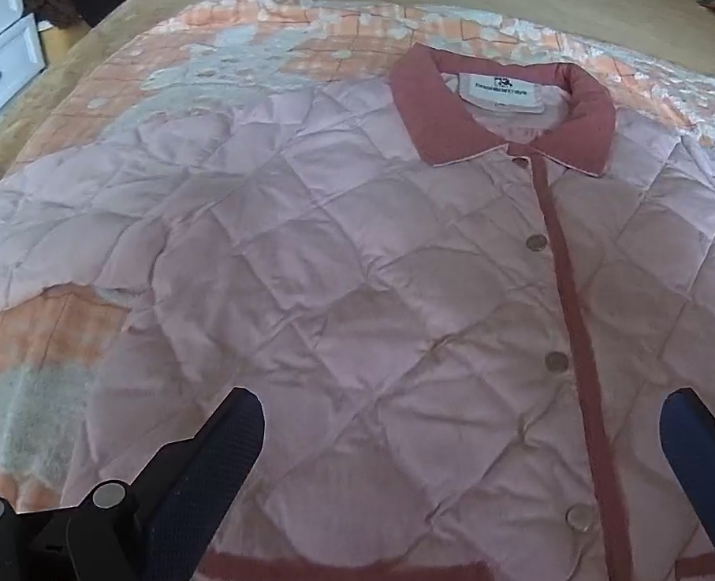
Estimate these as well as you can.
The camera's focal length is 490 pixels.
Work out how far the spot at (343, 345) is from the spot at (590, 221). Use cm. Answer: About 21.7 cm
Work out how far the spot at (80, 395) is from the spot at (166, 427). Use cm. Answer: About 8.9 cm
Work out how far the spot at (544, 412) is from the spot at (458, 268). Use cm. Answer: About 11.5 cm
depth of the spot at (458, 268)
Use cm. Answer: About 32.2 cm
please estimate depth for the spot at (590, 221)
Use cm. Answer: About 34.7 cm
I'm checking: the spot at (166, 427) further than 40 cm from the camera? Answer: No
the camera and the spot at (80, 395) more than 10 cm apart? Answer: Yes
